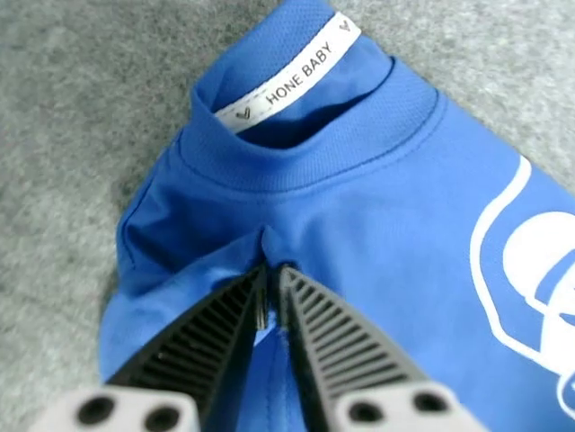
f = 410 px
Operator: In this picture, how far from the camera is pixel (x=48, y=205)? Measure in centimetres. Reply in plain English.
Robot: Its depth is about 14.9 cm.
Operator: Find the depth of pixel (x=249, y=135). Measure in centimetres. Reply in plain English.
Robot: 14.2 cm from the camera.
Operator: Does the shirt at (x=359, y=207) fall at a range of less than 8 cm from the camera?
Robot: No
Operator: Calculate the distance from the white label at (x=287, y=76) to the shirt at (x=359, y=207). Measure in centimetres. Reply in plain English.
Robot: About 5.4 cm, straight-line.
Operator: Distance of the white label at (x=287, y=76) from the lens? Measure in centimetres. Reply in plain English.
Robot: Its depth is about 13.9 cm.
